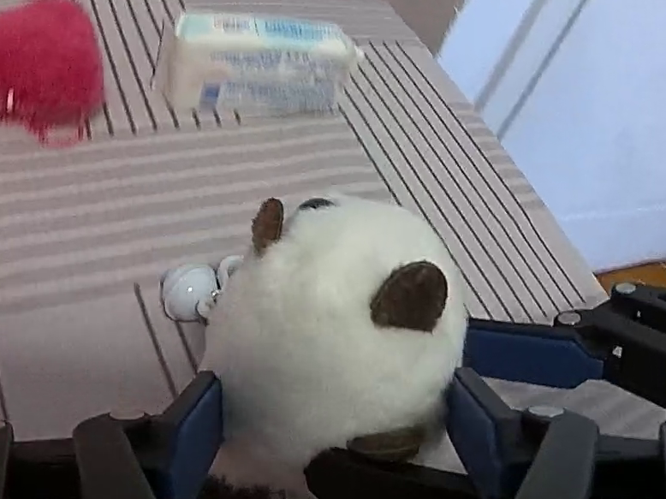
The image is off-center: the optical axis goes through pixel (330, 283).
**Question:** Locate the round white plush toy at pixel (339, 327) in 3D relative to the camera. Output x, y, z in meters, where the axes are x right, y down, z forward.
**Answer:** [0.002, 0.020, 0.139]

